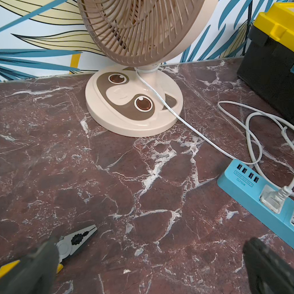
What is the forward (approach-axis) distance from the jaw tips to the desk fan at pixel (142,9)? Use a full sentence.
Along the tool axis, the desk fan at pixel (142,9) sits beyond the tool tip by 229 millimetres.

